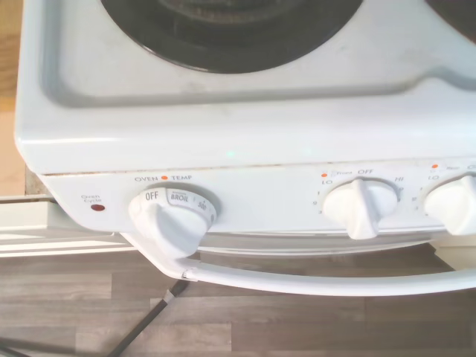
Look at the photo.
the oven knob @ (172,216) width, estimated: 56 mm
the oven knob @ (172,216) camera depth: 303 mm
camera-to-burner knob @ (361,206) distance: 286 mm
